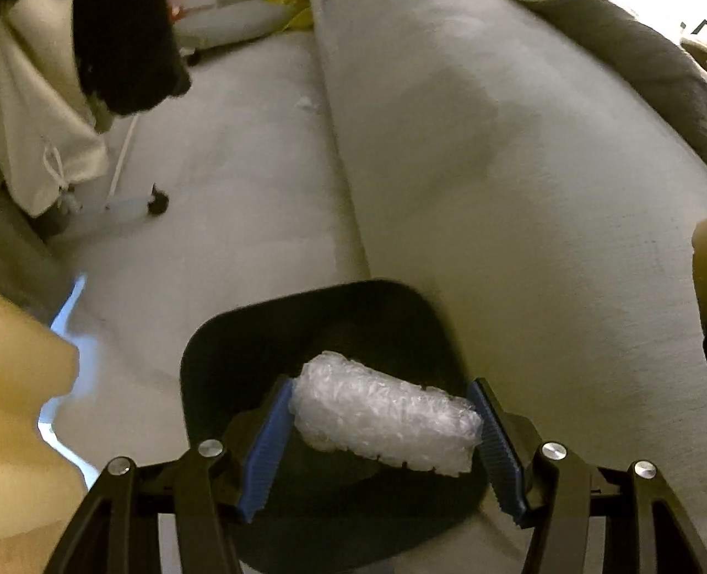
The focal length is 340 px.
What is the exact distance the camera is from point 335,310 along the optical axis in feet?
0.879

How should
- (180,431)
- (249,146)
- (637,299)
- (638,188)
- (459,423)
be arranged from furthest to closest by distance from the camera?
1. (249,146)
2. (180,431)
3. (638,188)
4. (637,299)
5. (459,423)

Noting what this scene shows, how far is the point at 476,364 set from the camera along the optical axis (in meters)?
0.247

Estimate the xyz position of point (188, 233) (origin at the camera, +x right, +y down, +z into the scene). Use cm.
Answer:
(-31.9, -10.4, 59.4)

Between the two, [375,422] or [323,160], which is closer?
[375,422]

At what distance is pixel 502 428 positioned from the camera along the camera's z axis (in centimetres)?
8.2

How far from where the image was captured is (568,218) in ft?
0.576

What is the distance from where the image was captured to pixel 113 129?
0.661 meters

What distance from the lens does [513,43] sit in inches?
9.90

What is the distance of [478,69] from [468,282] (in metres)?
0.193

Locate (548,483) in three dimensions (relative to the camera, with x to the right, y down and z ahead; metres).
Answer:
(0.045, 0.047, 0.061)

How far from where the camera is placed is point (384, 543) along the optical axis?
0.638 feet

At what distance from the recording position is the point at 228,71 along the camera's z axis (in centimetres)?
83.5

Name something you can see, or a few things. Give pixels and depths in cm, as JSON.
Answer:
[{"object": "black trash bin", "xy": [230, 350], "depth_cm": 24.4}]

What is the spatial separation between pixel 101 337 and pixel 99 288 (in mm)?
101

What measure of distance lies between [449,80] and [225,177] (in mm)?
535

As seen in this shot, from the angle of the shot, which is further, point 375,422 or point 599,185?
point 599,185

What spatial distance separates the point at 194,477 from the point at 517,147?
0.254 meters
